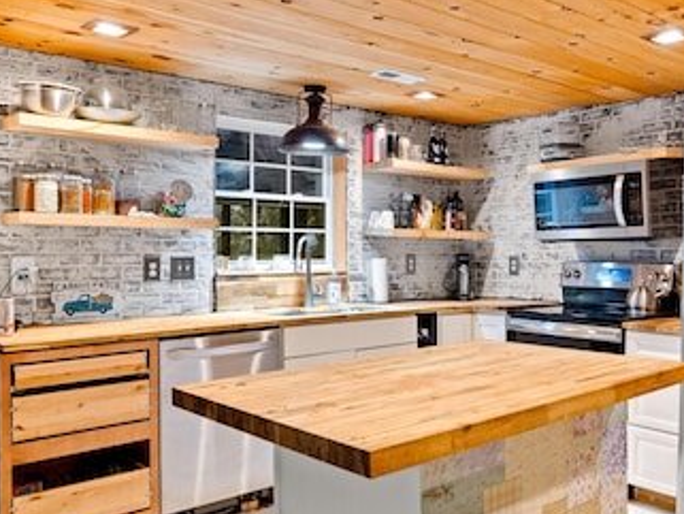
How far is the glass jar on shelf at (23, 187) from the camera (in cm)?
368.4
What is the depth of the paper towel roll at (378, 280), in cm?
528.5
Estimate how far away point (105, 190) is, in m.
3.93
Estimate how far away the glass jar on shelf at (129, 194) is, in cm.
413.3
